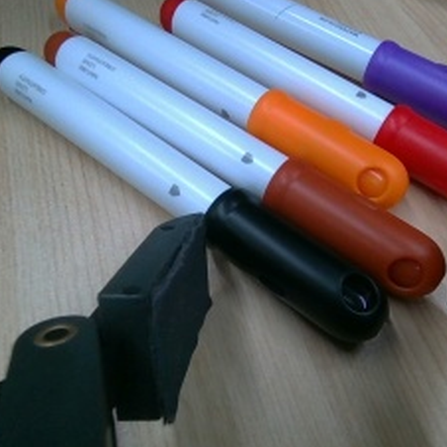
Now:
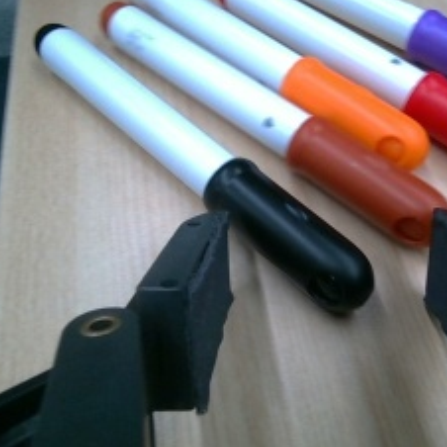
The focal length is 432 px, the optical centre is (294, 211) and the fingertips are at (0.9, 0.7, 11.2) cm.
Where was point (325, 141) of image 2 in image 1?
[305, 187]
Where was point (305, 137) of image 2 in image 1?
[283, 183]
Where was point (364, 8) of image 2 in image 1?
[320, 40]
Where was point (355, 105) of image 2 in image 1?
[329, 143]
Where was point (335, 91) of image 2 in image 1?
[307, 128]
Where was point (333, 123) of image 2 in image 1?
[309, 163]
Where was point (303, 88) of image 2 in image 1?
[273, 123]
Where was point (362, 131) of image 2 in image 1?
[340, 170]
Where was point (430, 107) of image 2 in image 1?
[402, 143]
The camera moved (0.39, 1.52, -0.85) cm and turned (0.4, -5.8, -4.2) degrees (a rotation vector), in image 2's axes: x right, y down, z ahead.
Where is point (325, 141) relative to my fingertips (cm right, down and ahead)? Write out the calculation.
In image 1: (305, 187)
Lens distortion: small
With the camera's turn undone = (305, 187) rotated by (-0.4, 5.8, 4.2) degrees = (351, 192)
Shift in y = 192 - 141 = 51 px
Pixels from centre = 192 - 211 = -19 px
Depth = (focal length * move down - pixels from centre * move ahead) / shift = (432 * 1.52 - (-19) * (-0.85)) / 51 = (656.64 - 16.15) / 51 = 640.49 / 51 = 12.6 cm
Right of the camera = (x - centre x) * depth / focal length = (325 - 294) * 12.6 / 432 = 0.9 cm
Down from the camera = (y - centre y) * depth / focal length = (141 - 211) * 12.6 / 432 = -2.0 cm
Offset = (right, down, depth) - fingertips = (0.9, -2.0, 12.6) - (0.9, 0.7, 11.2) = (0.0, -2.7, 1.4) cm
Is that point where the fingertips would close? no
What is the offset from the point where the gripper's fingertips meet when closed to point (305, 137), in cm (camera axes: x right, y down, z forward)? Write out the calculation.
In image 1: (283, 183)
Lens distortion: small
With the camera's turn undone = (283, 183) rotated by (-0.4, 5.8, 4.2) degrees = (329, 187)
Shift in y = 187 - 137 = 50 px
Pixels from centre = 187 - 211 = -24 px
Depth = (focal length * move down - pixels from centre * move ahead) / shift = (432 * 1.52 - (-24) * (-0.85)) / 50 = (656.64 - 20.4) / 50 = 636.24 / 50 = 12.7 cm
Right of the camera = (x - centre x) * depth / focal length = (305 - 294) * 12.7 / 432 = 0.3 cm
Down from the camera = (y - centre y) * depth / focal length = (137 - 211) * 12.7 / 432 = -2.2 cm
Offset = (right, down, depth) - fingertips = (0.3, -2.2, 12.7) - (0.9, 0.7, 11.2) = (-0.6, -2.9, 1.5) cm
Is that point where the fingertips would close? no
